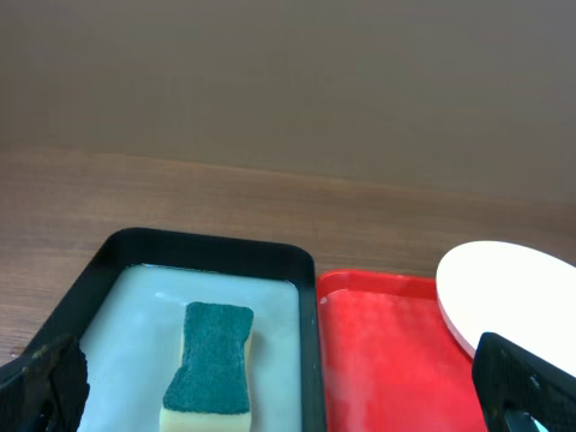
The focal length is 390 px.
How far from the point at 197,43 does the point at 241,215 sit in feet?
0.817

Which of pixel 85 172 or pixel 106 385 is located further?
pixel 85 172

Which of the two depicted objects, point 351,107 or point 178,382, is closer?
point 178,382

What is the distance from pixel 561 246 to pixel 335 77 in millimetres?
382

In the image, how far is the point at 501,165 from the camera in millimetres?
619

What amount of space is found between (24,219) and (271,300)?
0.298m

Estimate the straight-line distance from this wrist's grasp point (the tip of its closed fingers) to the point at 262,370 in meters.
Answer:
0.210

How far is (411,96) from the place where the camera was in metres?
0.567

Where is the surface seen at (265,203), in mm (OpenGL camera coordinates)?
(-30, 17, -526)

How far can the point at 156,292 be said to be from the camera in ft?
1.140

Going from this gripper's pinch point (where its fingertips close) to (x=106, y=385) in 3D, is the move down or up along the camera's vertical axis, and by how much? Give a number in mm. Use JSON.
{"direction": "down", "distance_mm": 82}

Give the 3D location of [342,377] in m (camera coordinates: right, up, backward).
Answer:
(0.041, -0.122, -0.294)

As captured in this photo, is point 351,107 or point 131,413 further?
point 351,107

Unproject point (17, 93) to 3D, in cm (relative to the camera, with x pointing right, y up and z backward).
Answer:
(-40.2, 18.3, -56.5)

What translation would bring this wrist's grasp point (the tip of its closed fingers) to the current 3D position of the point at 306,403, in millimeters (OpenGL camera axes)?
(15, -91, -163)

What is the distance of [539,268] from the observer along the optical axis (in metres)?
0.400

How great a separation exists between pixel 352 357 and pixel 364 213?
26.1 cm

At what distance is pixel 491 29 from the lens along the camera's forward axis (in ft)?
1.717

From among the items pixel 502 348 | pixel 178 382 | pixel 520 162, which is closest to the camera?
pixel 502 348

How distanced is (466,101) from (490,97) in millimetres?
34

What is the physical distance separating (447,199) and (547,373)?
575 millimetres

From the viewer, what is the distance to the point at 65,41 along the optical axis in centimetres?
53.1

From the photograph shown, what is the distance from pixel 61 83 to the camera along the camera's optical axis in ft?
1.832

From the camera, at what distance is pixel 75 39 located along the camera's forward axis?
0.530m

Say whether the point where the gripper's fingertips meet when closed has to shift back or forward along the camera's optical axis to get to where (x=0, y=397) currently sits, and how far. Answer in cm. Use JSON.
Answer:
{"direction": "back", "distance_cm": 2.8}

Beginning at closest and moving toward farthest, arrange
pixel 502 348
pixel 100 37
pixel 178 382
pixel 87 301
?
pixel 502 348, pixel 178 382, pixel 87 301, pixel 100 37

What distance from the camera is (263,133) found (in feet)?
1.956
